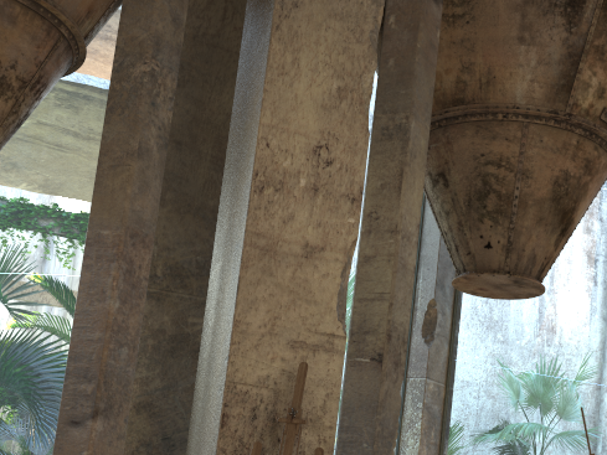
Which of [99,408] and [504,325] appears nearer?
[99,408]

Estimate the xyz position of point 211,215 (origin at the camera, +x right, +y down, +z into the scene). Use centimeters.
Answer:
(-78, -9, 958)

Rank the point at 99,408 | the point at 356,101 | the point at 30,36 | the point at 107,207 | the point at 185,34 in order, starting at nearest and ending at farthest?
the point at 356,101 < the point at 99,408 < the point at 107,207 < the point at 30,36 < the point at 185,34

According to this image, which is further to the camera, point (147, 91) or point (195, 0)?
point (195, 0)

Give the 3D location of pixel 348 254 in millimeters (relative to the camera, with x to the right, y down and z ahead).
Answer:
(247, 152, 6040)

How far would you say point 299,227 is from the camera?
5.98m

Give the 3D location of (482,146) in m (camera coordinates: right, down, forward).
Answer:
(1.49, -0.66, 9.16)

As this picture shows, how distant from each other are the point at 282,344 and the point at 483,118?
3.98 m

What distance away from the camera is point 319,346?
583 centimetres

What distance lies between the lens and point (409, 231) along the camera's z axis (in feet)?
25.6

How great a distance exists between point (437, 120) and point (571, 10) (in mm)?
1383

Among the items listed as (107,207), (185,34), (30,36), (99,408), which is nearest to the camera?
(99,408)

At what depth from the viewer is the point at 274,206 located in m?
5.98

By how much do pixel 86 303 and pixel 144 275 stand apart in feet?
1.40

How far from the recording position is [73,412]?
6.93 m

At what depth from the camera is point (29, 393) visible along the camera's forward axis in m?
38.8

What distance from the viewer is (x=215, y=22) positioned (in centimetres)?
1004

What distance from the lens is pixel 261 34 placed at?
6573 millimetres

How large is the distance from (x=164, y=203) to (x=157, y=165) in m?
2.00

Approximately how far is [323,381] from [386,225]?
2179 millimetres

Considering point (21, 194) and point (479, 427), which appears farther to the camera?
point (21, 194)

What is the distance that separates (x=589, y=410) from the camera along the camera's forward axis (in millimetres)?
50262

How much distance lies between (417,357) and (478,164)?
3327 millimetres
